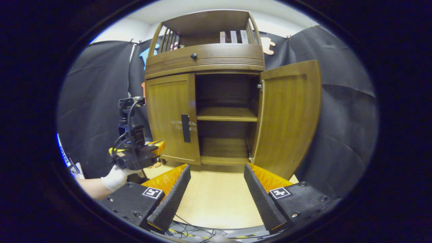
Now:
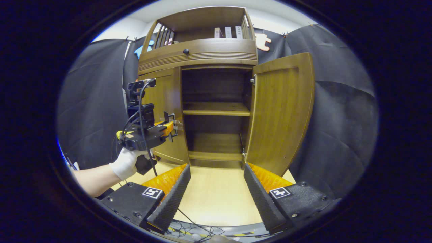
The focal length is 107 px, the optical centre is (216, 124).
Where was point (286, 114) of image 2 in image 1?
[294, 120]
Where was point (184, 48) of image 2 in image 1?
[192, 53]
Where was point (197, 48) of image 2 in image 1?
[205, 53]
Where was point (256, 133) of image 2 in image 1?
[264, 138]
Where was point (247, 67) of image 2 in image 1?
[255, 73]
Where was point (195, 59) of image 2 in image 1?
[203, 64]
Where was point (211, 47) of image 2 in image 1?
[218, 52]
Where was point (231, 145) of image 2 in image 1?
[238, 150]
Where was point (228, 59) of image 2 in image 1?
[236, 64]
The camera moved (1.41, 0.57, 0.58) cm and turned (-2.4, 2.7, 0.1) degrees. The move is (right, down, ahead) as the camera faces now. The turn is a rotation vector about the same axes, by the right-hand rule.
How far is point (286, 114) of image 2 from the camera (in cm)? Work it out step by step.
Same point in image 1: (294, 120)
Lens distortion: too large to triangulate
Estimated depth: about 21.0 cm
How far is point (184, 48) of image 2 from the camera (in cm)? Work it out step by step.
Same point in image 1: (192, 53)
Lens distortion: too large to triangulate
Estimated depth: about 32.7 cm
